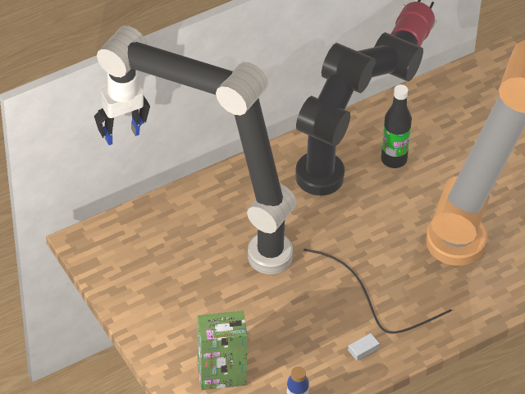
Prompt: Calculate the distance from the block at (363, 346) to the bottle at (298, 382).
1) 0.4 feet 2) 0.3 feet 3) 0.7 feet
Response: 3)

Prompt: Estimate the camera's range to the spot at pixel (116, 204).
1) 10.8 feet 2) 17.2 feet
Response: 2)

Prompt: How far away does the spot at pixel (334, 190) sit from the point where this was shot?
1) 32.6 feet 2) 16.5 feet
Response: 2)

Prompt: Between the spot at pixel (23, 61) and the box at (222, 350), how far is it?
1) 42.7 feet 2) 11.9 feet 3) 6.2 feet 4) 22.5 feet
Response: 3)

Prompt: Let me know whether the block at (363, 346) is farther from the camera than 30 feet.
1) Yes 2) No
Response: 2)

